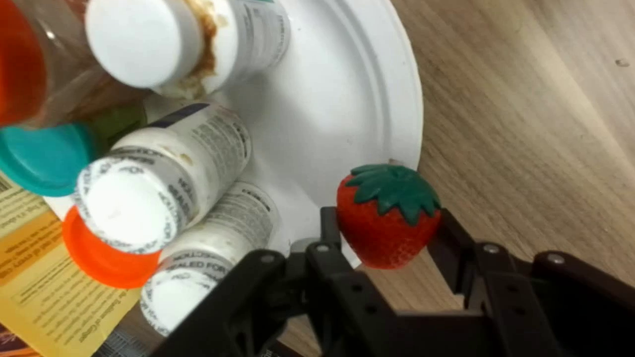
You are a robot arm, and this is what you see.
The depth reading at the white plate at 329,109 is 191 millimetres.
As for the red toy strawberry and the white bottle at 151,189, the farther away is the red toy strawberry.
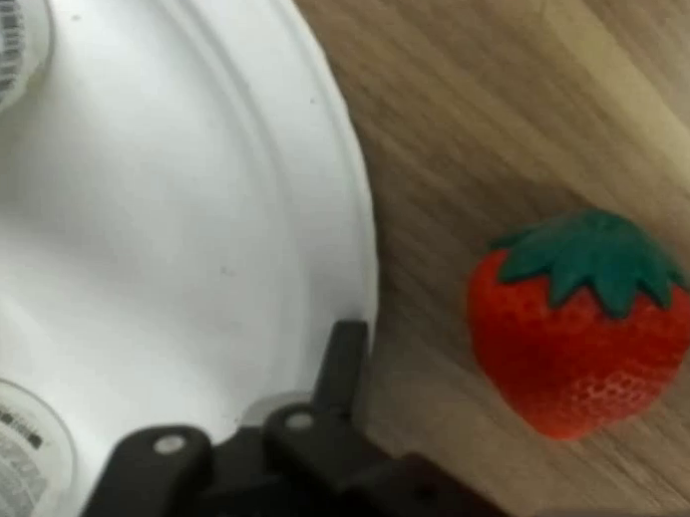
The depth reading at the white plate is 164 millimetres.
